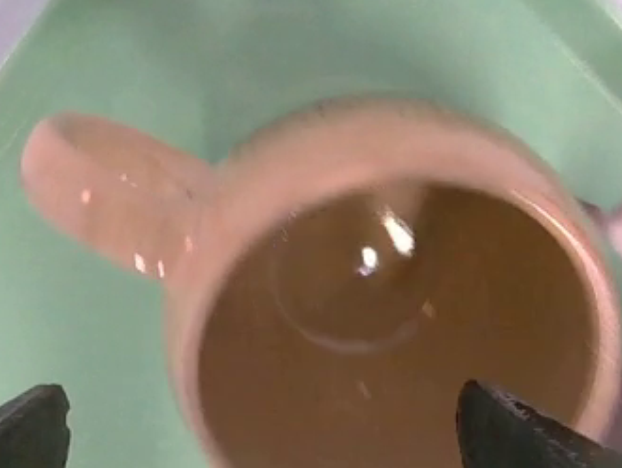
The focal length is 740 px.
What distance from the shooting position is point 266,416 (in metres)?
0.168

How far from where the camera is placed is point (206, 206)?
0.485 feet

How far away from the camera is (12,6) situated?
0.208m

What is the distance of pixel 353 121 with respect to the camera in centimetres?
14.5

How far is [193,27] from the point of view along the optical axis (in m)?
0.211

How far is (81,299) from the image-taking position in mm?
227

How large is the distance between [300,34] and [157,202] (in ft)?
0.288

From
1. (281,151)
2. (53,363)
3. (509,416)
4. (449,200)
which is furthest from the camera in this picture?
(53,363)

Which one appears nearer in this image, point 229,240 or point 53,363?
point 229,240

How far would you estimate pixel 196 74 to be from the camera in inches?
8.43

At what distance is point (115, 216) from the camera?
14.3cm

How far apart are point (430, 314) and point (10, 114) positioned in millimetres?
135

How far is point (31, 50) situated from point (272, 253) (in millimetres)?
89

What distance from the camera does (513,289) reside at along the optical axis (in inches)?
6.91

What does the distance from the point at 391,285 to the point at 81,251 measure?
0.095 m

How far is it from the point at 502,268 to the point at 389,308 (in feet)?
0.176

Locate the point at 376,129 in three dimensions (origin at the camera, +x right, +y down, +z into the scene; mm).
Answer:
(12, -19, 142)

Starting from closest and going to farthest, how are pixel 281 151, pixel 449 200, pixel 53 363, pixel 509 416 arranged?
1. pixel 509 416
2. pixel 281 151
3. pixel 449 200
4. pixel 53 363

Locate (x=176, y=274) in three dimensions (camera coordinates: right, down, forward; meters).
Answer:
(-0.026, 0.008, 0.143)

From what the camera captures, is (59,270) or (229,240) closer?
(229,240)

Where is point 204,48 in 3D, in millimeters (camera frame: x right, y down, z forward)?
(-30, -52, 212)

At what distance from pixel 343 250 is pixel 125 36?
0.287 feet
